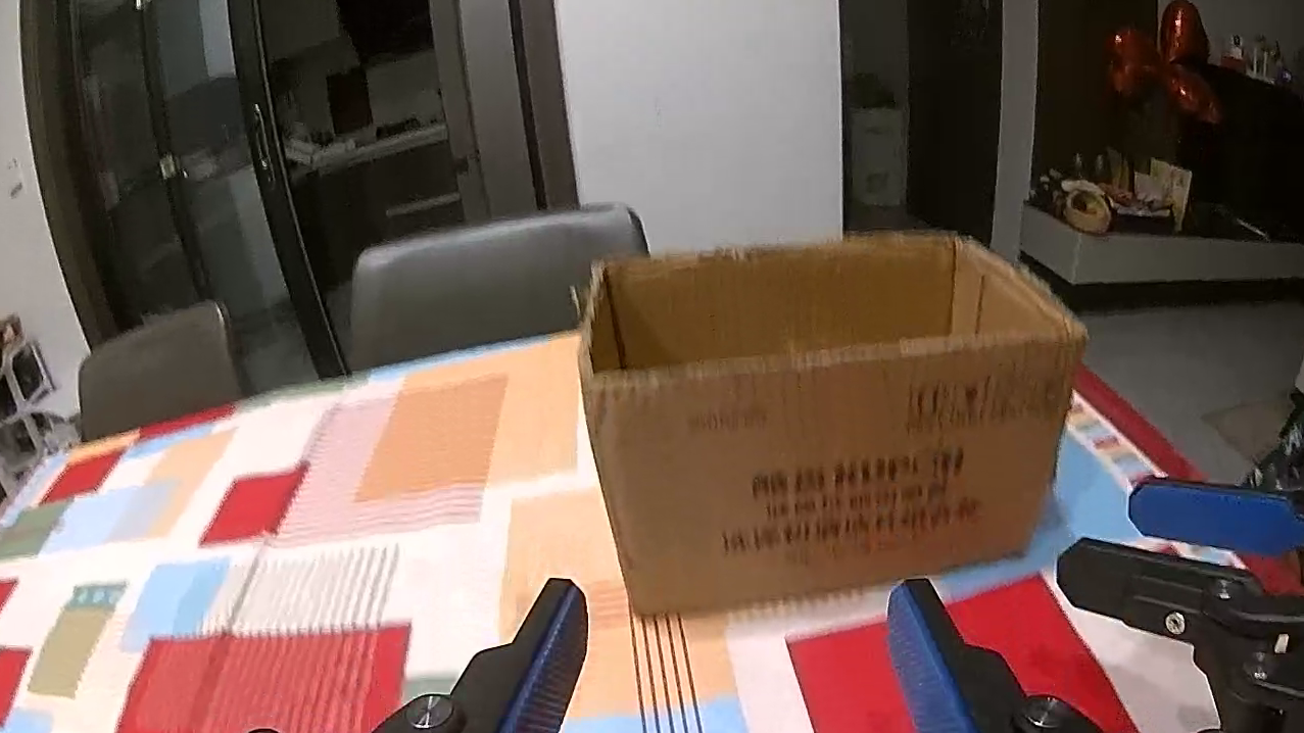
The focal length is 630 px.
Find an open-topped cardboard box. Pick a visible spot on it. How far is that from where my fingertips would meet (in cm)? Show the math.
Where the fingertips would meet: pixel (735, 594), depth ≈ 13.1 cm
Open-topped cardboard box: pixel (826, 430), depth ≈ 26.7 cm
Forward = object depth − fingertip depth = 26.7 − 13.1 = 13.6 cm
Right of the fingertips ≈ 3.9 cm
Down from the fingertips ≈ -3.5 cm
Total distance = √(forward² + right² + down²) = √(13.6² + 3.9² + (-3.5)²) = 14.6 cm
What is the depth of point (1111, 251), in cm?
197.3
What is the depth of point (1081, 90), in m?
1.957
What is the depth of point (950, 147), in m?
2.800
